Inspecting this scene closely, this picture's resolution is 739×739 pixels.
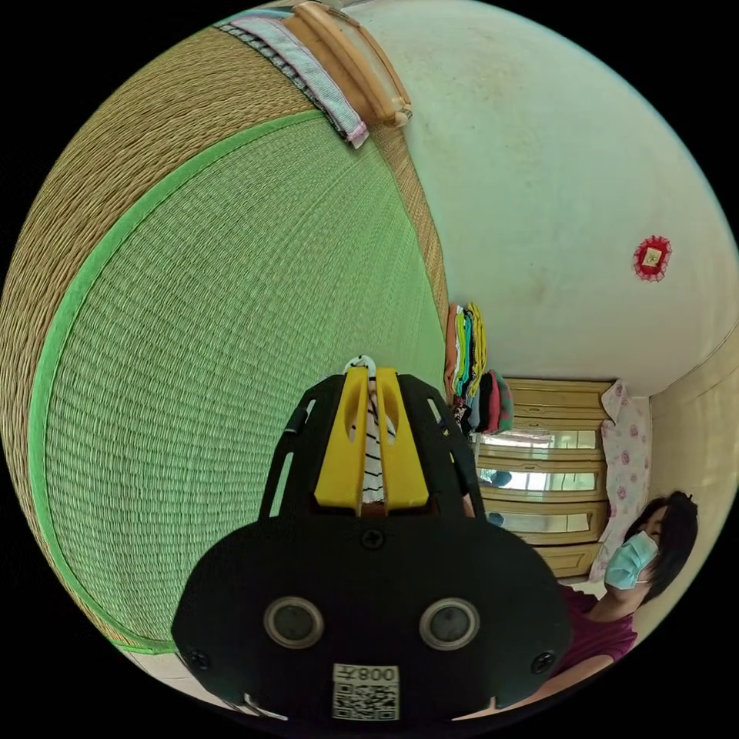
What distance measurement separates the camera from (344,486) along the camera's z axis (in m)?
0.064

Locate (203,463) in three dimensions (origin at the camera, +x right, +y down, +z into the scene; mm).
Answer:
(-114, 59, 113)

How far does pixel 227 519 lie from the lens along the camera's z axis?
12.1 centimetres

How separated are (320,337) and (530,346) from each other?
1.668 m

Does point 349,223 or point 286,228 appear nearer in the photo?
point 286,228

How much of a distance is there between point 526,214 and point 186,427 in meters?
1.056

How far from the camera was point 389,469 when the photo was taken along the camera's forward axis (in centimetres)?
7.0

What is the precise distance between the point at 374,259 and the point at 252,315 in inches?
10.20

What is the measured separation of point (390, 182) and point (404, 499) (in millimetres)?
575

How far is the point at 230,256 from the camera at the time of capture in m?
0.126

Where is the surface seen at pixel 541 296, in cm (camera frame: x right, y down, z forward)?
(90.9, -42.3, 90.3)

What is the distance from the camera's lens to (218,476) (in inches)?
4.78

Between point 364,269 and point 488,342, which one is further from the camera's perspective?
point 488,342

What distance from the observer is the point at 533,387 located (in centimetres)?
173.6

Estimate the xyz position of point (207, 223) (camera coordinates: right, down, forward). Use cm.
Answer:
(-11.5, -10.6, 10.2)

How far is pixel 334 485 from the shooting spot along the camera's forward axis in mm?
65

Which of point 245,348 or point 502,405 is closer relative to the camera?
point 245,348

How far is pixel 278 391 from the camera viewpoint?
7.04 inches

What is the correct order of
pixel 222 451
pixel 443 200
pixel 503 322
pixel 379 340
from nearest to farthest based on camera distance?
pixel 222 451 → pixel 379 340 → pixel 443 200 → pixel 503 322

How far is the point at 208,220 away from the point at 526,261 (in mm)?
1124

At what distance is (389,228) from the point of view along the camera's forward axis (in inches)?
15.22

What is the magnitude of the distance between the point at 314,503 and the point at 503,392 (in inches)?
67.50

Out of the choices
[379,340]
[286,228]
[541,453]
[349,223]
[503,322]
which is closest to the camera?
[286,228]
